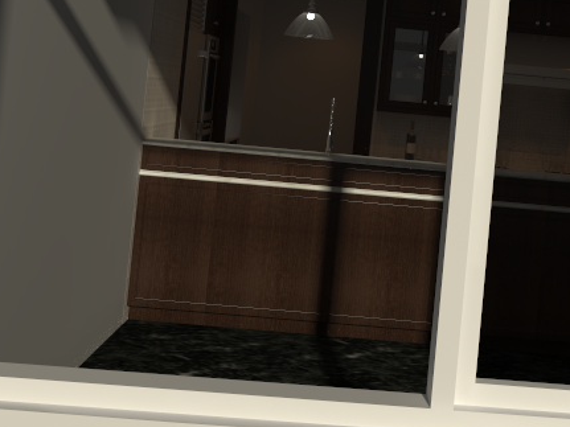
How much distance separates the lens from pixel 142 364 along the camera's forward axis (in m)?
6.28

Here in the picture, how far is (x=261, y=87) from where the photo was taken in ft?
45.6

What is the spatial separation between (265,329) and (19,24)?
3.36 m

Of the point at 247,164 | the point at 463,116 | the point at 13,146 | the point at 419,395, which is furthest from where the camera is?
the point at 247,164

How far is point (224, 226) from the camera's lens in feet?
23.6

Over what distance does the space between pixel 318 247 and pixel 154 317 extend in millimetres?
1080

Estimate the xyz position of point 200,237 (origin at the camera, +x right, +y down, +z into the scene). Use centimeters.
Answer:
(-50, 13, 720)

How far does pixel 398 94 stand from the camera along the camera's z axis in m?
10.0

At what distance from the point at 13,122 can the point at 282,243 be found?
9.59 feet

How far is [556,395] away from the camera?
3349 mm

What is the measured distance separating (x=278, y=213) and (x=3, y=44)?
3147 millimetres

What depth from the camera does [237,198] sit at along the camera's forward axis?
717 cm

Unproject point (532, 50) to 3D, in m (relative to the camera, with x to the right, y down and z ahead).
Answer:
(2.10, -1.37, 9.74)

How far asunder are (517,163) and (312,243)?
3.72 meters

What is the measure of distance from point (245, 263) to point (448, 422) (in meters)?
3.97

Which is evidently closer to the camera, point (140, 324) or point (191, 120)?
point (140, 324)

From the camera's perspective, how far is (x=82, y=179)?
225 inches

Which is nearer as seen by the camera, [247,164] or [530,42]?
[247,164]

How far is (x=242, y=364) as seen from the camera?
6.43 m

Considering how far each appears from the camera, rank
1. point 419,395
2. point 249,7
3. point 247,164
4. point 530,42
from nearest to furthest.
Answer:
point 419,395
point 247,164
point 530,42
point 249,7

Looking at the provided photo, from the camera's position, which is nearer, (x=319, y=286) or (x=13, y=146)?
(x=13, y=146)

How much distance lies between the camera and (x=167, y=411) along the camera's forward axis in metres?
3.33

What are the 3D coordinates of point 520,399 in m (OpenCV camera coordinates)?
(0.67, 0.53, 3.35)
